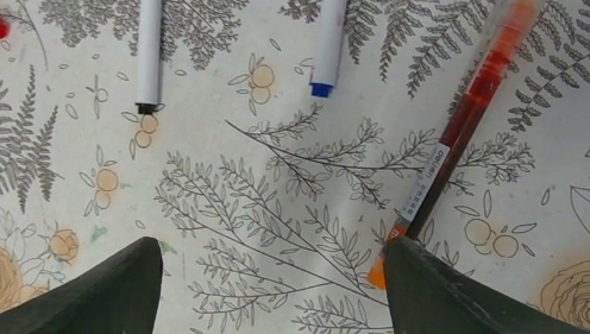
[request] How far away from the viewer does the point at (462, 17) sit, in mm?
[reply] approximately 190 mm
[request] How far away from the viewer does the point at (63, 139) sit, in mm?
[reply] approximately 257 mm
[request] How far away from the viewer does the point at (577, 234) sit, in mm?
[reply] approximately 177 mm
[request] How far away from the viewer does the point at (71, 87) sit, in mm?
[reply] approximately 255 mm
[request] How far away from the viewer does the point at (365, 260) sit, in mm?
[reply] approximately 202 mm
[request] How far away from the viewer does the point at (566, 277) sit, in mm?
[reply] approximately 178 mm
